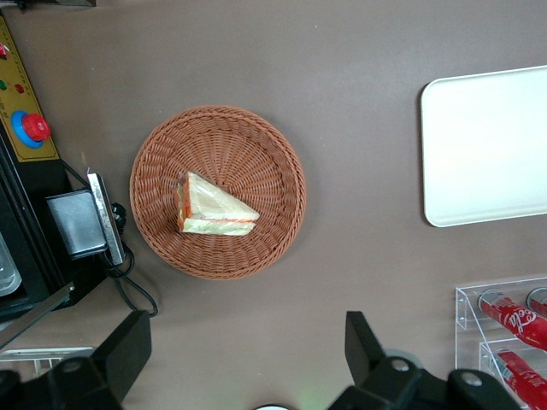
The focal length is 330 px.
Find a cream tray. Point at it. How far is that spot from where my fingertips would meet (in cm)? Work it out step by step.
Where the fingertips would meet: at (251, 315), depth: about 16.3 cm
Cream tray: at (487, 144), depth: about 59.3 cm
Forward = object depth - fingertip depth = 59.3 - 16.3 = 43.0 cm
Right of the fingertips: about 39.4 cm
Down from the fingertips: about -16.9 cm
Total distance = sqrt(forward^2 + right^2 + down^2) = sqrt(43.0^2 + 39.4^2 + (-16.9)^2) = 60.7 cm
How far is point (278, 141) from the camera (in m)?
0.53
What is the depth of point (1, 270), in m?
0.51
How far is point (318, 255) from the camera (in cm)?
63.3
